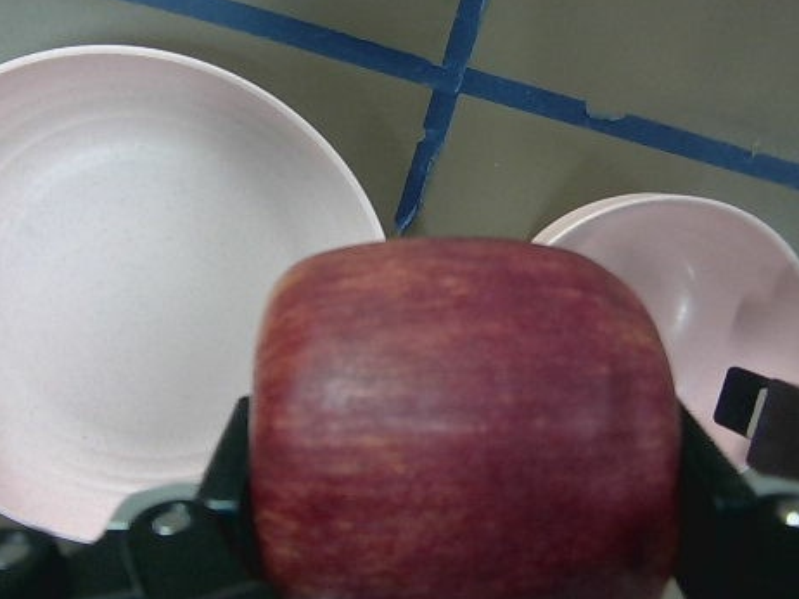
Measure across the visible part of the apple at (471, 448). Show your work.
Actual size ~ 6.6 cm
Opposite edges: (251, 448), (678, 448)
Size in the image = 678 - 251 = 427 px
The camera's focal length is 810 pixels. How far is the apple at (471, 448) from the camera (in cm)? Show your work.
Distance from the camera = focal length * actual size / size in the image = 810 * 6.6 / 427 = 12.5 cm
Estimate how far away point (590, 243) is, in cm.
31.5
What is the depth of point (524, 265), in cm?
13.6
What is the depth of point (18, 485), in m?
0.323
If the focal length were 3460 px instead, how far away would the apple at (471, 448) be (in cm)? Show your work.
Distance from the camera = focal length * actual size / size in the image = 3460 * 6.6 / 427 = 53.5 cm
